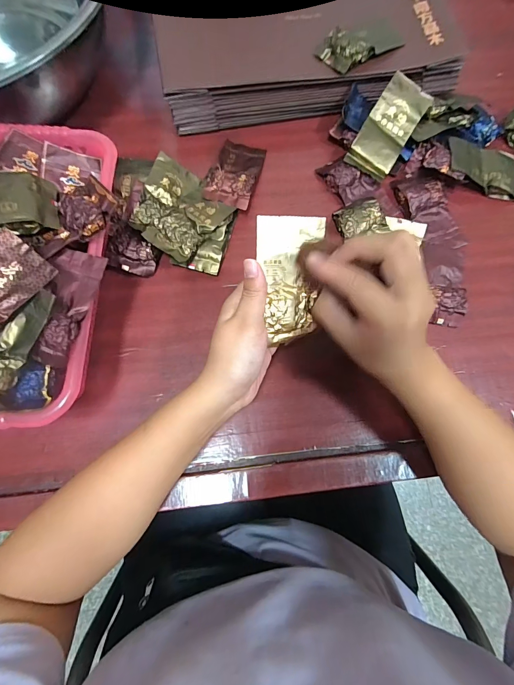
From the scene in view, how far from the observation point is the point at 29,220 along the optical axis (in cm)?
29.1

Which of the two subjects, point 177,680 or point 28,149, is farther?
point 28,149

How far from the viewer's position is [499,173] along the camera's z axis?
1.382 feet

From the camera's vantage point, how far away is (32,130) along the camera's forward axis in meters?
0.350

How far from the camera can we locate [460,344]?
1.256 ft

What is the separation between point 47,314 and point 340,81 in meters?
0.446

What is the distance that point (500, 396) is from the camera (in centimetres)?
36.3

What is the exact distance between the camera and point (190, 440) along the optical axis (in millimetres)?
275

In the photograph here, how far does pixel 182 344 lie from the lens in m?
0.372

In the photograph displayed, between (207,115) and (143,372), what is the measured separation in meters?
0.341

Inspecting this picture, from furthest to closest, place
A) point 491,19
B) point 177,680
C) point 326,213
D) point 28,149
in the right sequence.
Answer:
point 491,19 → point 326,213 → point 28,149 → point 177,680

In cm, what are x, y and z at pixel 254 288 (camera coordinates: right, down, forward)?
(-0.2, -4.3, 26.6)

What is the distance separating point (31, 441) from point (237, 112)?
0.464 metres

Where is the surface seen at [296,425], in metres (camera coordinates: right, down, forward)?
(0.042, 0.090, 0.355)

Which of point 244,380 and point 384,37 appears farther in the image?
point 384,37

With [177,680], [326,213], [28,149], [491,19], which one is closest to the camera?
[177,680]

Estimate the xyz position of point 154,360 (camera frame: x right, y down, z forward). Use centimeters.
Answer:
(-11.3, 2.0, 36.6)

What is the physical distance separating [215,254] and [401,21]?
40.8cm

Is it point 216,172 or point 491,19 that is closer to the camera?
point 216,172

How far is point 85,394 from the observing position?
1.148ft

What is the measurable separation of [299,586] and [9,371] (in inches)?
12.65

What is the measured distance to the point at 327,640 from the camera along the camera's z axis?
0.252 metres

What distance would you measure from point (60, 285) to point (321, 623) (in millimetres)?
362
